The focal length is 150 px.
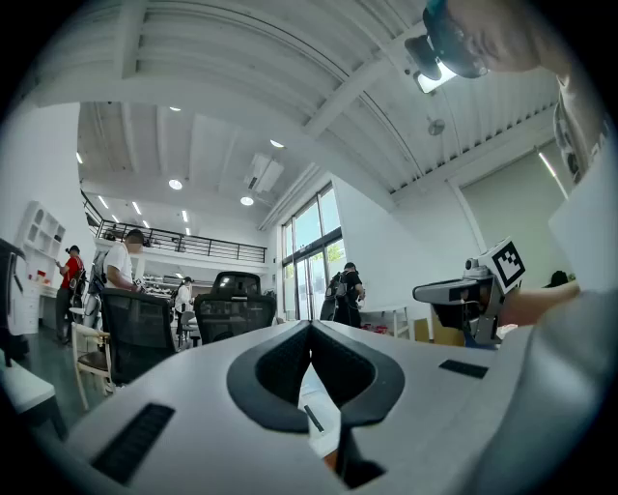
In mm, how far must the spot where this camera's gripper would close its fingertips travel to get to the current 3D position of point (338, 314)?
1805

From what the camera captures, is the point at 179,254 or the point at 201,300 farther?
the point at 179,254

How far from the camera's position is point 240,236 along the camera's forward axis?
567.6 cm

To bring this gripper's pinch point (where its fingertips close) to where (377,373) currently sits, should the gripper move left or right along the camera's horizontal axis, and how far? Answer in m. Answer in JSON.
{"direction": "right", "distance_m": 0.020}

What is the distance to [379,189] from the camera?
1971 mm

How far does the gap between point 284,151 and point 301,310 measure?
4.896 m

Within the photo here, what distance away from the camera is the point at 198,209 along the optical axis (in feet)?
15.325

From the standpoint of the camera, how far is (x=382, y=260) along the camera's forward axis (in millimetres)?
2381

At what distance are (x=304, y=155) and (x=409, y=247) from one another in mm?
2026

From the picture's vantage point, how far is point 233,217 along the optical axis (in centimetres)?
553.7

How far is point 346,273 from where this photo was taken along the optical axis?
6.090ft

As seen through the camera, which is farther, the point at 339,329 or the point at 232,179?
the point at 232,179

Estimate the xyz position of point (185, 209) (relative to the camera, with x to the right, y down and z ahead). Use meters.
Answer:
(-4.521, -1.498, 4.360)

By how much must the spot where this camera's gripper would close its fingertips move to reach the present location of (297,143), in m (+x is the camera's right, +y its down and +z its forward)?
(-0.109, -1.070, 1.104)

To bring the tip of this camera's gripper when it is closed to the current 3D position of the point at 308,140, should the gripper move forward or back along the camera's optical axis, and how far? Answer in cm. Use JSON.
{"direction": "forward", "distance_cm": 108.9}

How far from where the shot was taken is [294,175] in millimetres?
4570

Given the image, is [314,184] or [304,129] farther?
[314,184]

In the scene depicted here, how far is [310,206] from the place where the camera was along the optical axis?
4.740m

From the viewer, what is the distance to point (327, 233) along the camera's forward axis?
3.883m

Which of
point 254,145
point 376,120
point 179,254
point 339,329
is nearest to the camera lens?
point 339,329

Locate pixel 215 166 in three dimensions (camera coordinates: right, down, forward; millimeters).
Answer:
(-3060, -2750, 3972)

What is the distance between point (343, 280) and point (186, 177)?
613.4cm

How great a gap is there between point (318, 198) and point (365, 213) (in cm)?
196.7

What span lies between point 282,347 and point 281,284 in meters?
5.485

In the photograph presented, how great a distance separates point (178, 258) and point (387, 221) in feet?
19.819

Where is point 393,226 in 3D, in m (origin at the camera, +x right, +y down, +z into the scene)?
(1.472, -0.400, 2.304)

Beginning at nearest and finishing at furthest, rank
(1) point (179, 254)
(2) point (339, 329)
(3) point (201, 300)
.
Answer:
(2) point (339, 329) < (3) point (201, 300) < (1) point (179, 254)
